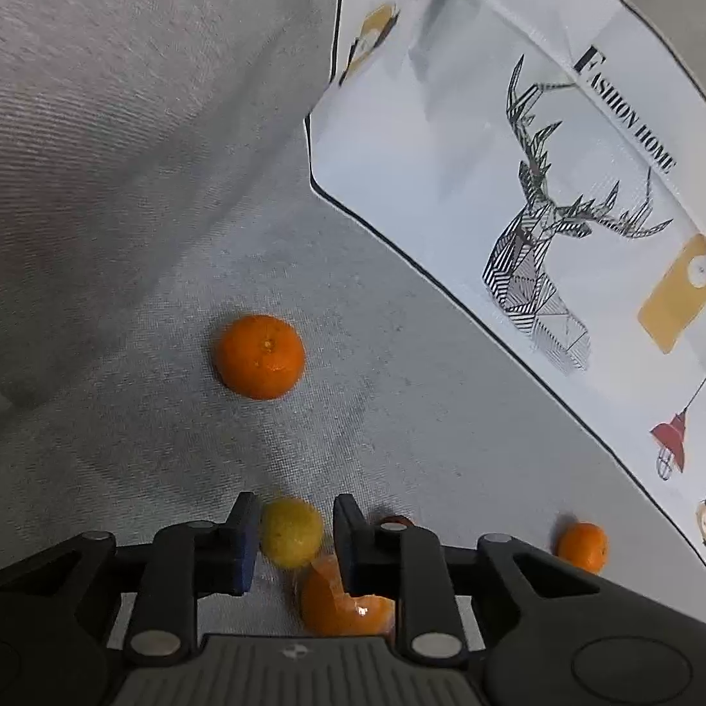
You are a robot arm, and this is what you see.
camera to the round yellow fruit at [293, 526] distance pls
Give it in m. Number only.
0.183
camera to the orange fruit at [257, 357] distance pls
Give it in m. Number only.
0.197
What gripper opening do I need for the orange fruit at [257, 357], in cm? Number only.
3.9
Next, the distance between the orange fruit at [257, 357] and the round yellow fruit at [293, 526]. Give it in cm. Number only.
7.0
